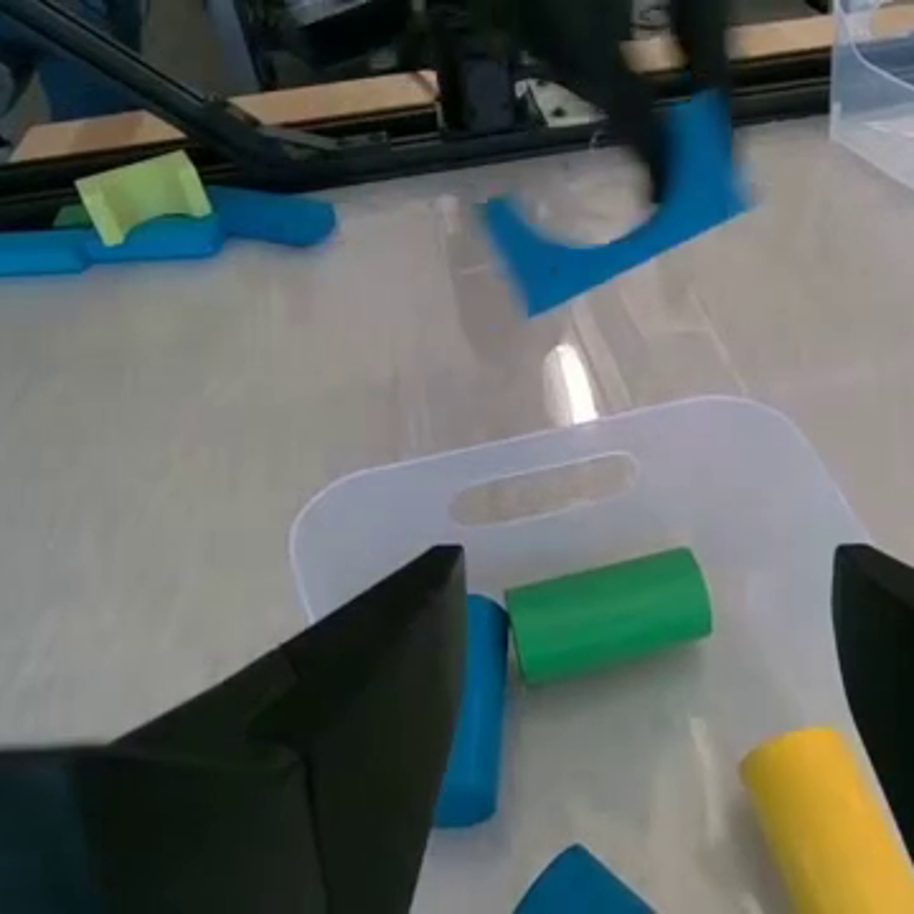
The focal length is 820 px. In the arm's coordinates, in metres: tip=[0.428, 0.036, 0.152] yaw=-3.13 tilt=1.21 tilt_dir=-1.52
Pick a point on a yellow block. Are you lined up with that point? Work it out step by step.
Yellow block: pixel (826, 826)
Going straight down, the gripper lands: below the picture
Gap right in the picture: about 0.041 m
Gap up in the picture: about 0.021 m
Picture right, in the arm's axes = (cos(yaw), sin(yaw)) = (cos(-3.13), sin(-3.13)) = (-1.000, -0.012)
Picture up, in the arm's axes = (-sin(yaw), cos(yaw)) = (0.012, -1.000)
Move = gap right * picture right + gap up * picture up = 0.041 * (-1.000, -0.012) + 0.021 * (0.012, -1.000) = (-0.041, -0.021) m
Goal = tip + move = (0.428, 0.036) + (-0.041, -0.021) = (0.387, 0.015) m
Length of the move = sqrt((-0.041)^2 + (-0.021)^2) = 0.046 m
Lined up (within 0.02 m)? 0.046 >= 0.02, so no
